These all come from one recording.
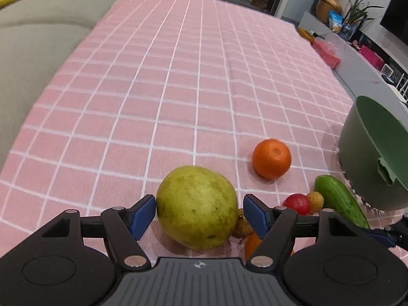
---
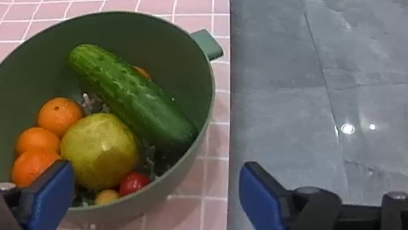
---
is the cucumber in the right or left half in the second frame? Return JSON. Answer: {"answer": "left"}
